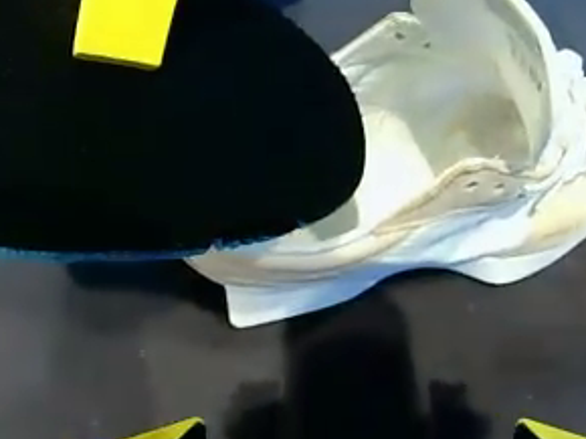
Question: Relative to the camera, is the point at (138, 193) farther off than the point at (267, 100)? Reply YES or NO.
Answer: NO.

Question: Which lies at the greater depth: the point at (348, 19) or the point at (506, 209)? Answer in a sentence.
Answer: Ranking the point at (348, 19) and the point at (506, 209) by depth, the farther comes out as the point at (348, 19).

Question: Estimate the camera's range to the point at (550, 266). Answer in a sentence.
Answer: The camera is separated from the point at (550, 266) by 8.9 inches.

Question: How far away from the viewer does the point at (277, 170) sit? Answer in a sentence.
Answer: The point at (277, 170) sits 4.2 inches from the camera.

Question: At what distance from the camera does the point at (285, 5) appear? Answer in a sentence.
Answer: The distance from the camera to the point at (285, 5) comes out to 13.1 inches.

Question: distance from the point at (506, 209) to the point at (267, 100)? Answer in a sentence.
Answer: Taking depth into account, the point at (506, 209) and the point at (267, 100) are 4.7 inches apart.

